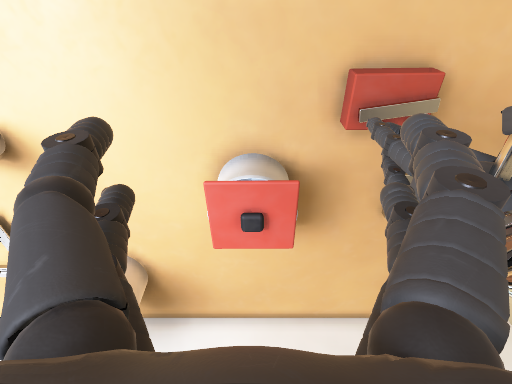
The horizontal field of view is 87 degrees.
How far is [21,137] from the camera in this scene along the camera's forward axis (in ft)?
1.486

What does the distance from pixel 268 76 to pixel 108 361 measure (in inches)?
16.00

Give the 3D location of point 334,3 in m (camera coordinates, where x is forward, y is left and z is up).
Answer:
(0.342, -0.099, 0.239)

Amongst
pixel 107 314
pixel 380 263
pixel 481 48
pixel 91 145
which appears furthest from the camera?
pixel 380 263

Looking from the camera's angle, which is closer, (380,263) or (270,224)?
(270,224)

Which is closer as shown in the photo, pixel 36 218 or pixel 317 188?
pixel 36 218

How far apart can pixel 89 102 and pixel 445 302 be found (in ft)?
1.631

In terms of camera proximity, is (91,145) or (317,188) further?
(317,188)

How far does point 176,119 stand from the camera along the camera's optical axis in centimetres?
43.3

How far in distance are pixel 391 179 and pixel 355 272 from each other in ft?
1.465

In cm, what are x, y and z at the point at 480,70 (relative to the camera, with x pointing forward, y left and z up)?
(38.6, -32.1, 17.4)

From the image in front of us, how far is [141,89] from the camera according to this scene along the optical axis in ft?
1.331

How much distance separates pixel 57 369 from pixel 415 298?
55mm

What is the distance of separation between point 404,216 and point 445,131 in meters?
0.038

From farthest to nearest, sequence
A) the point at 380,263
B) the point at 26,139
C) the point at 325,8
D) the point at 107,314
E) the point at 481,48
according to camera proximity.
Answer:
the point at 380,263 → the point at 26,139 → the point at 481,48 → the point at 325,8 → the point at 107,314

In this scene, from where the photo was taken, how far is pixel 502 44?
0.367 m

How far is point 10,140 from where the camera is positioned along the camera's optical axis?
45.6 centimetres

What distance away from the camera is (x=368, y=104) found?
0.381 meters

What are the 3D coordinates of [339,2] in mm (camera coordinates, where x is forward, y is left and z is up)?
(341, -106, 239)

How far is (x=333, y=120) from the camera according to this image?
43.1 cm

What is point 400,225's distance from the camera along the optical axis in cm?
11.5

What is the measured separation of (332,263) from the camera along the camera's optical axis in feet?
2.084

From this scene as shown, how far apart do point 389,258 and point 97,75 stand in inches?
17.70
